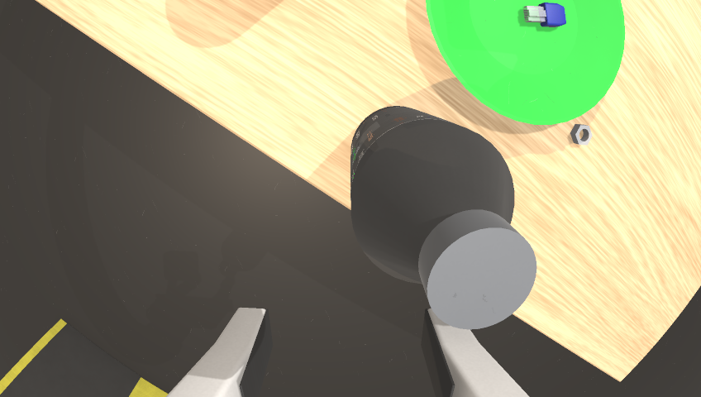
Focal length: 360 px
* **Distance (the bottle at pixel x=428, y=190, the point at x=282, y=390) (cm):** 125.9
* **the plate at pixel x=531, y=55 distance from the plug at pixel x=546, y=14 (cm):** 3.4
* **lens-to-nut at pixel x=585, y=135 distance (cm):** 24.9
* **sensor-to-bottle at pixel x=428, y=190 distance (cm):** 10.7
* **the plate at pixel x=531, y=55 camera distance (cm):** 23.1
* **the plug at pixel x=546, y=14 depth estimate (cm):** 21.1
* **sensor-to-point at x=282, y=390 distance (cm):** 113.1
